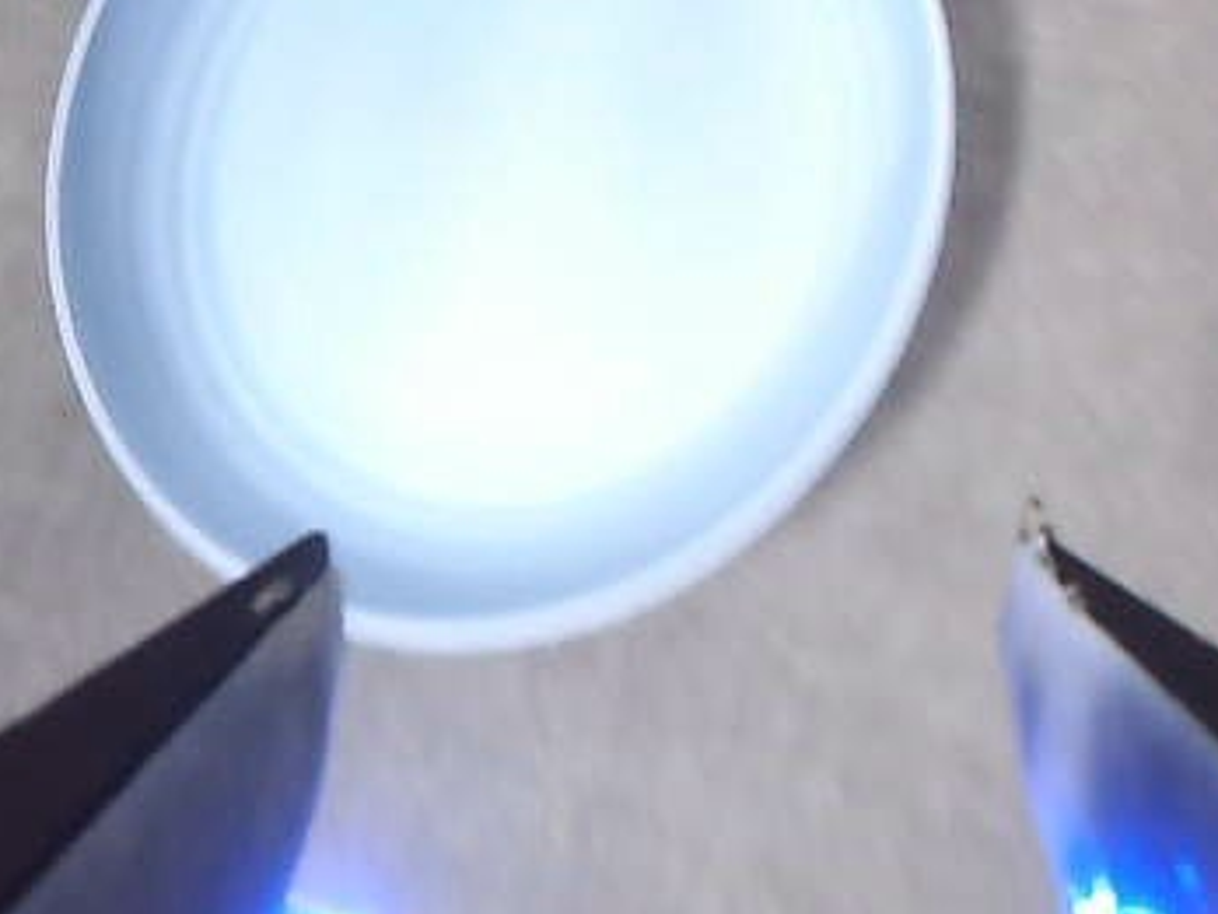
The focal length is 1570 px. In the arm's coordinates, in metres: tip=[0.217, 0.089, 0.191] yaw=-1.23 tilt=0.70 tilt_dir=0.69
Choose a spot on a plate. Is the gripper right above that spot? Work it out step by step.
Plate: pixel (502, 138)
Going straight down, the gripper lands at: (922, 657)
Error right in the image: about -0.088 m
Error up in the image: about 0.111 m
Image right, in the arm's axes = (cos(yaw), sin(yaw)) = (cos(-1.23), sin(-1.23)) = (0.334, -0.942)
Image up, in the arm's axes = (-sin(yaw), cos(yaw)) = (0.942, 0.334)
Move = error right * image right + error up * image up = -0.088 * (0.334, -0.942) + 0.111 * (0.942, 0.334) = (0.075, 0.120) m
Goal = tip + move = (0.217, 0.089) + (0.075, 0.120) = (0.292, 0.209) m
Distance to move = sqrt(0.075^2 + 0.120^2) = 0.142 m
Lined up (within 0.02 m)? 0.142 >= 0.02, so no
